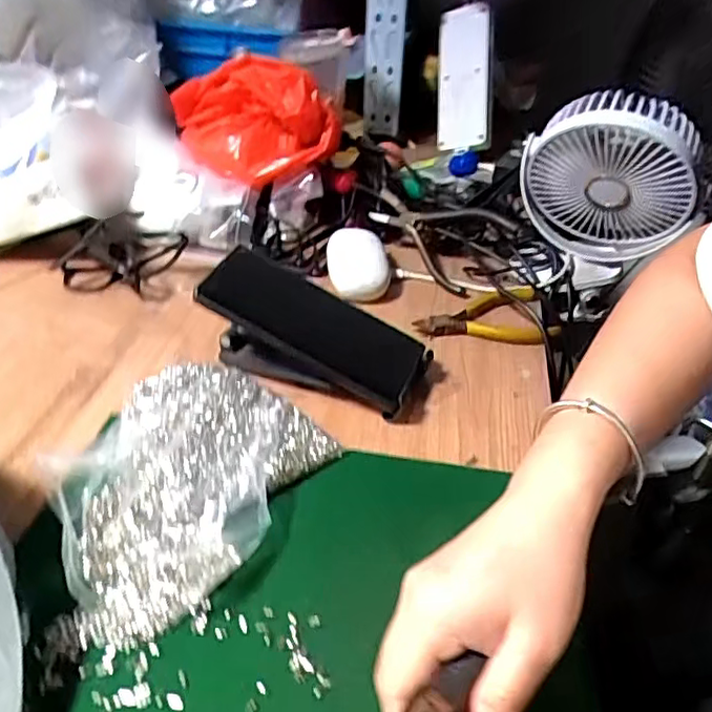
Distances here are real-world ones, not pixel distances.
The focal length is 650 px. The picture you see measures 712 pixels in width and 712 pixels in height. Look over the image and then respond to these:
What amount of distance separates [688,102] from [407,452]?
637 millimetres

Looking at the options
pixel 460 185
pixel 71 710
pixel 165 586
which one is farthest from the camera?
pixel 460 185

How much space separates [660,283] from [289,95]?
1.290 ft

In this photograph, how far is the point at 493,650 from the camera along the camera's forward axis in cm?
25.5

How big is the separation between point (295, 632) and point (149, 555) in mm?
92

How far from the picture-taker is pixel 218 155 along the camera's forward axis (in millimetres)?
670

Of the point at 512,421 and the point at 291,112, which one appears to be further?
the point at 291,112

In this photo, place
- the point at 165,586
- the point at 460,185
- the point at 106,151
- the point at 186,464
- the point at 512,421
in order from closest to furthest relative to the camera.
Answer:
1. the point at 165,586
2. the point at 186,464
3. the point at 512,421
4. the point at 106,151
5. the point at 460,185

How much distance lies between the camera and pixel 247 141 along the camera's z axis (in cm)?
70.6

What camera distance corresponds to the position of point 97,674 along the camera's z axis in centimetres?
31.1

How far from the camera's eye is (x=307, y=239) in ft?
2.108

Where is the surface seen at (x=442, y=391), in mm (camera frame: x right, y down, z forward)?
(65, 26, 487)

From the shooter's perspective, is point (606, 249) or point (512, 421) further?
point (606, 249)

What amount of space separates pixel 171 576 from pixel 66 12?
2.403 feet

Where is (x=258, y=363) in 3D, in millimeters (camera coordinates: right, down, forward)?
(-73, 6, 490)

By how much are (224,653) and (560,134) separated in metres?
0.478

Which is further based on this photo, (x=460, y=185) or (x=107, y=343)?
(x=460, y=185)

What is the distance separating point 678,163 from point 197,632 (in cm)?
51.4

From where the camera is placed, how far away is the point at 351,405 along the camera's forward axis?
1.572 feet

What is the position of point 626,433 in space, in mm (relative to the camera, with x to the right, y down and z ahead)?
(127, 36, 307)

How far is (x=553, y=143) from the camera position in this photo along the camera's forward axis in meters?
0.571

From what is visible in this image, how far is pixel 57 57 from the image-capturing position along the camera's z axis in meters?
0.681

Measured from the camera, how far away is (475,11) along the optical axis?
0.915m
